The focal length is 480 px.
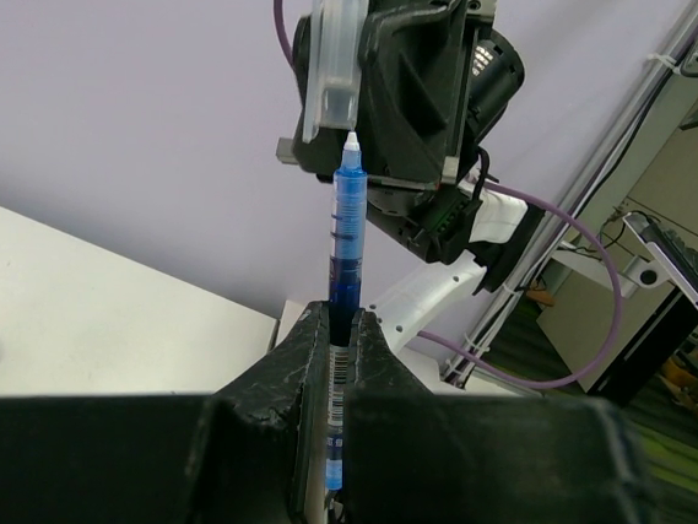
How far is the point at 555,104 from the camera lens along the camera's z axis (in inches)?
24.74

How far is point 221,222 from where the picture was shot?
0.709 meters

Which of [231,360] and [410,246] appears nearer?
[410,246]

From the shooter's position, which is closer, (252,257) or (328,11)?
(328,11)

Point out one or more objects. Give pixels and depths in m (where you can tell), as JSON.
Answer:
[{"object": "blue pen", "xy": [346, 239], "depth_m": 0.135}, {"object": "clear pen cap", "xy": [335, 54]}]

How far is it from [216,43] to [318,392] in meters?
0.622

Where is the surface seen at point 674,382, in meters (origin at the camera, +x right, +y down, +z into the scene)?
(2.897, 1.072, 4.158)

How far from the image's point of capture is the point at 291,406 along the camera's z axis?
7.5 cm

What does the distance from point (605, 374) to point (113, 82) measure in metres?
3.439

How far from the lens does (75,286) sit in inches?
23.16

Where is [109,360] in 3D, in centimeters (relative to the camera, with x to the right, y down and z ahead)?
(-25.3, 10.4, 51.3)

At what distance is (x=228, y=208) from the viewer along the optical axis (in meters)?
0.700

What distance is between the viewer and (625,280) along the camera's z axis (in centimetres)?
73.4

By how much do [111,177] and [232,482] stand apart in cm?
72.9

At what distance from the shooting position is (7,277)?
55.2 cm

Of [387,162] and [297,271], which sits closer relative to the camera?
[387,162]

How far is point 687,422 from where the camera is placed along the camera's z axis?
3651mm

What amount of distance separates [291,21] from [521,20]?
285 millimetres
